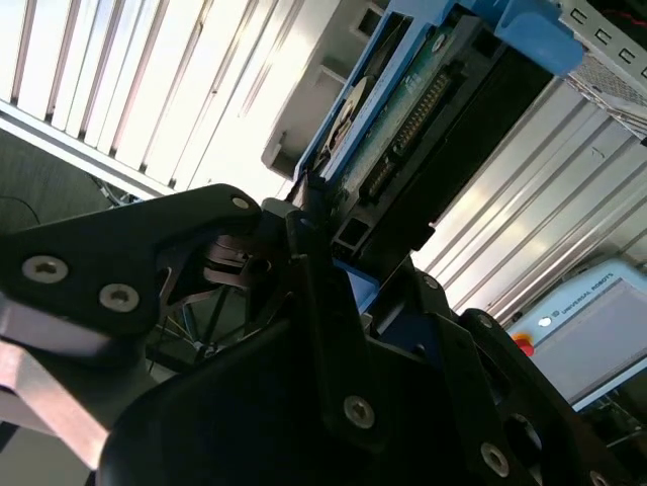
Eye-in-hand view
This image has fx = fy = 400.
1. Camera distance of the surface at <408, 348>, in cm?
About 10.9 cm.
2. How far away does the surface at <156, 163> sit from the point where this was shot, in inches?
About 19.7 in.
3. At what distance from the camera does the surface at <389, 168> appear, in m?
About 0.116 m.
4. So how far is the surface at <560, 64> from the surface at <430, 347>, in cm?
About 7.6 cm.
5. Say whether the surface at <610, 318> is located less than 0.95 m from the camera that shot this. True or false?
True.
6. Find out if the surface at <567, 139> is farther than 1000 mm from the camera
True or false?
False.
